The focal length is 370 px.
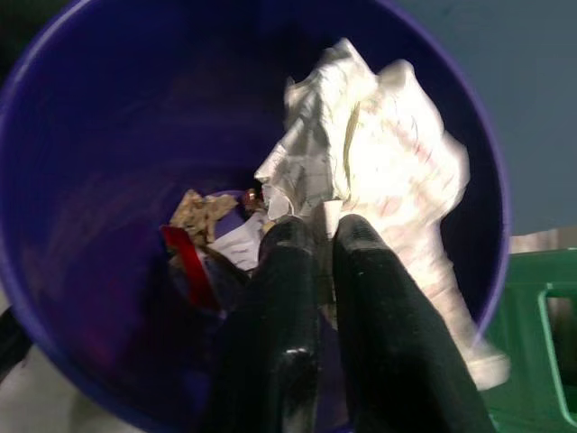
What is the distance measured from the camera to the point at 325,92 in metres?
0.131

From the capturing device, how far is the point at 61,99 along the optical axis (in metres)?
0.201

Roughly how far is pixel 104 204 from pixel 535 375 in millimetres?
652

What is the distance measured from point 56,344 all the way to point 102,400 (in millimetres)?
30

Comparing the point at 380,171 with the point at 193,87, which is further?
the point at 193,87

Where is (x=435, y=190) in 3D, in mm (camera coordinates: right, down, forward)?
(62, -9, 153)

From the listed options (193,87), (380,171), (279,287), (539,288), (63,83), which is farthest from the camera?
(539,288)

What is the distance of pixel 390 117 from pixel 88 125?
0.191 m

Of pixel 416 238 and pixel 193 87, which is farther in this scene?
pixel 193 87

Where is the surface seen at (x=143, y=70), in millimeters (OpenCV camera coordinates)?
(-99, -98, 251)

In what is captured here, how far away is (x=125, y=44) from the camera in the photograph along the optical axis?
22.4 cm

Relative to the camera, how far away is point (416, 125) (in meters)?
0.150

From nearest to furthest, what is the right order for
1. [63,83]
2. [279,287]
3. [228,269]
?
[279,287] → [63,83] → [228,269]

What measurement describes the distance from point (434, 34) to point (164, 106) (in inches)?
8.32

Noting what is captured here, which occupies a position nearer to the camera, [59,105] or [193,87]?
[59,105]

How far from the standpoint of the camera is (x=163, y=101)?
291 mm

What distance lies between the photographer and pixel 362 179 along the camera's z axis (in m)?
0.127

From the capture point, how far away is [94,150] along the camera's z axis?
0.250 m

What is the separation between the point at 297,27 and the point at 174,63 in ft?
0.305

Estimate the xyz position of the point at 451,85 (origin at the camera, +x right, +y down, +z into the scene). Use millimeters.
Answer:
(107, -83, 238)

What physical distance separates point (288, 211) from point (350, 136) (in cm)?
3.7

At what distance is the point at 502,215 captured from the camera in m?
0.218

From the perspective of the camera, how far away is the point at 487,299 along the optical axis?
20.3cm
